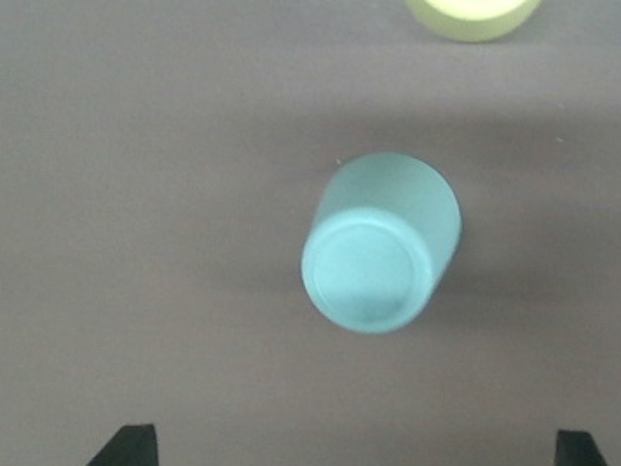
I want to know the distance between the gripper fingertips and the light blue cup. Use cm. Roughly 12.0 centimetres.
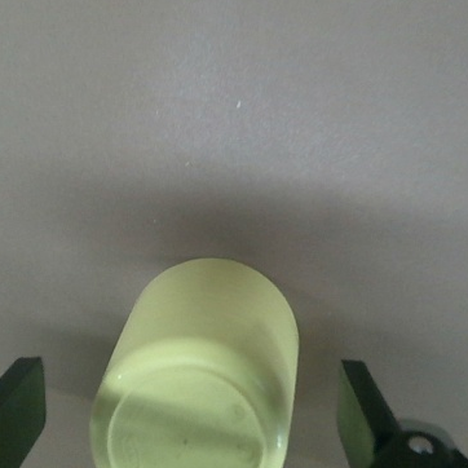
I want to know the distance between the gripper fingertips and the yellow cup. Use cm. Roughly 2.8 centimetres.
